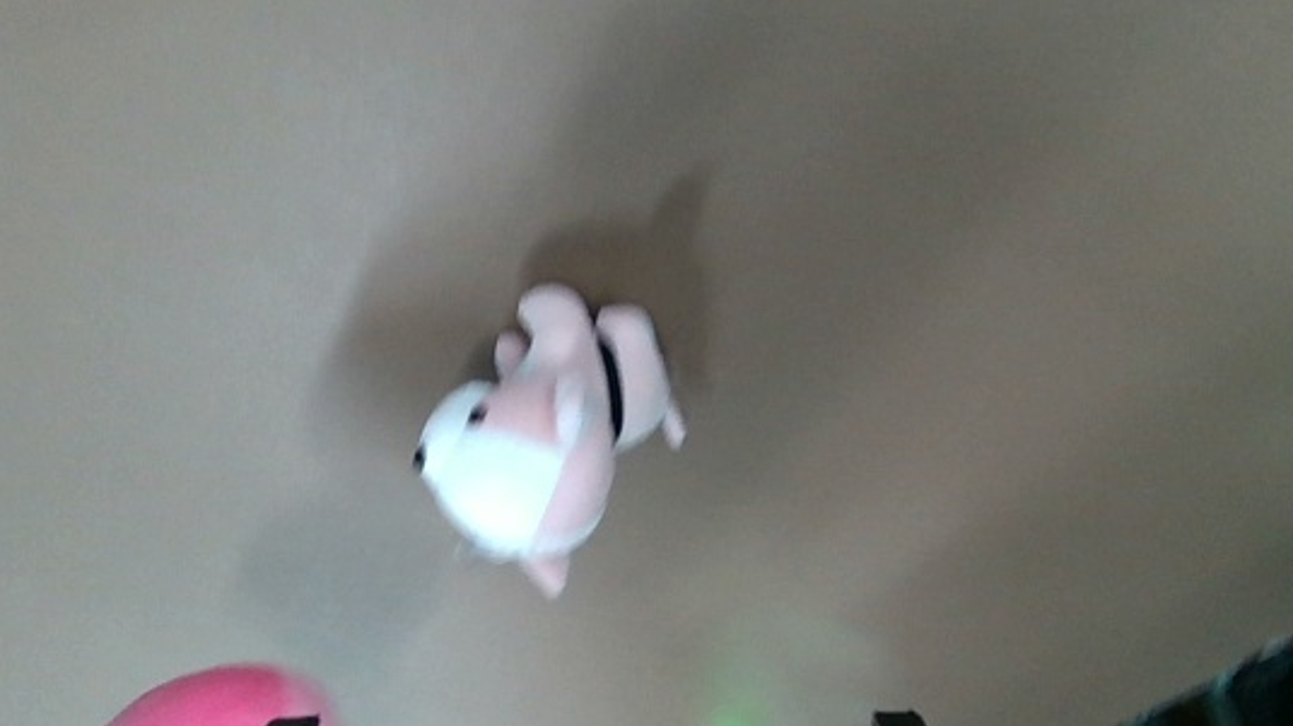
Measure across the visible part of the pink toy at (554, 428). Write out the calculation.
Actual span ~ 18.4 cm
Opposite edges: (468, 536), (647, 314)
Span in pixels = sqrt((647 - 468)**2 + (536 - 314)**2) = 285 px
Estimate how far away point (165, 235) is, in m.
0.620
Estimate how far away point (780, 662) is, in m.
0.904
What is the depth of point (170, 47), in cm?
53.0
